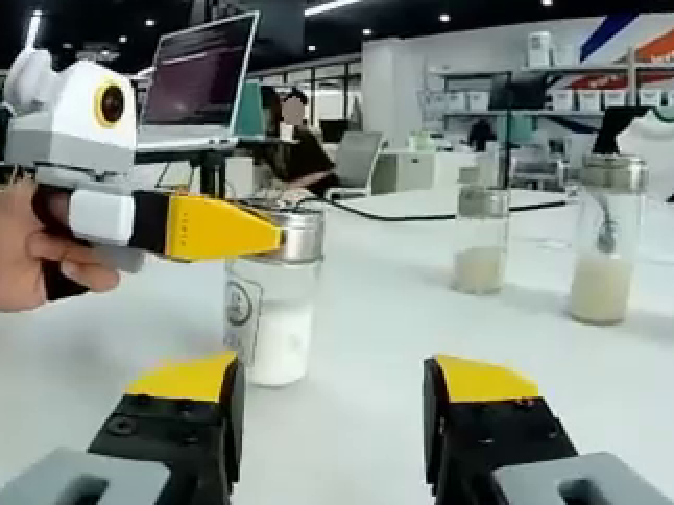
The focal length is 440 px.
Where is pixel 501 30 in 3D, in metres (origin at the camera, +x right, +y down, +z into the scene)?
(2.155, -2.762, 4.838)

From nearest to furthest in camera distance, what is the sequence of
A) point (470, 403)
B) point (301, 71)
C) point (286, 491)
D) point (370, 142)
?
1. point (470, 403)
2. point (286, 491)
3. point (370, 142)
4. point (301, 71)

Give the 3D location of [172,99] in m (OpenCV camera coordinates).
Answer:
(-0.345, -0.308, 0.829)

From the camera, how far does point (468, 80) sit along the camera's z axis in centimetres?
522.5

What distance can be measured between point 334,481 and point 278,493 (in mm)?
22

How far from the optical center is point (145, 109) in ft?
2.937

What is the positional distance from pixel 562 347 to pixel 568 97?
5.160 m

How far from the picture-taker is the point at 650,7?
3.482m

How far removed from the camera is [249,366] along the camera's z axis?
213 mm

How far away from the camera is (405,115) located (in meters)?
5.535

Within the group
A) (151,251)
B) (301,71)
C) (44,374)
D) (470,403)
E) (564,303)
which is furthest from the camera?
(301,71)

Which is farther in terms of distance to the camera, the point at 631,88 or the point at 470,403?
the point at 631,88

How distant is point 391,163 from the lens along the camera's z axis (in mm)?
3638

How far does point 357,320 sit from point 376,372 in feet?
0.247

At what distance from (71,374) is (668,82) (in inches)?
205.71

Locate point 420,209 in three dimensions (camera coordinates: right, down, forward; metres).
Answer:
(0.152, -0.076, 0.795)

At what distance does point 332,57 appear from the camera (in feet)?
18.686

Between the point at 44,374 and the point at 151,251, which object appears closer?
the point at 151,251

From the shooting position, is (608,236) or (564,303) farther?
(564,303)

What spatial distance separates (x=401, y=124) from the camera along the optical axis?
18.148 ft

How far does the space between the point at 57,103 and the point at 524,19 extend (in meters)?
5.796

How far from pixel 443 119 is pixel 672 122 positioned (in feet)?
15.949

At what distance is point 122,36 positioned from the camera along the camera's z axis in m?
5.130
